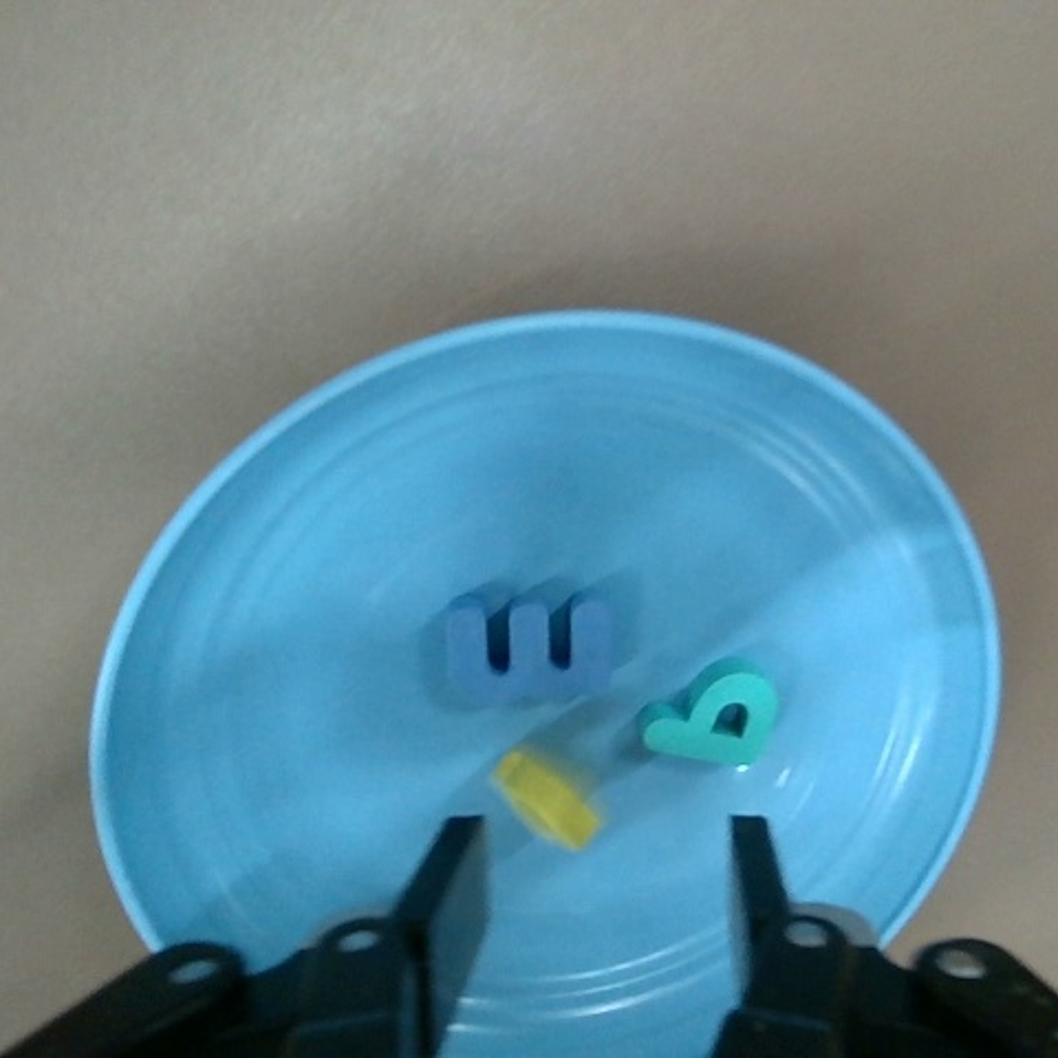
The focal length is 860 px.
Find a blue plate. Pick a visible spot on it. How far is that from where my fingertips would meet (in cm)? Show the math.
Where the fingertips would meet: pixel (605, 861), depth ≈ 16.4 cm
Blue plate: pixel (675, 468), depth ≈ 19.1 cm
Ahead = object depth - fingertip depth = 19.1 - 16.4 = 2.7 cm
Right of the fingertips ≈ 1.4 cm
Down from the fingertips ≈ -7.8 cm
Distance = sqrt(ahead^2 + right^2 + down^2) = sqrt(2.7^2 + 1.4^2 + (-7.8)^2) = 8.4 cm
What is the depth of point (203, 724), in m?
0.179
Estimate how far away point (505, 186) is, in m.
0.172
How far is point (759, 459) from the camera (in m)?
0.192
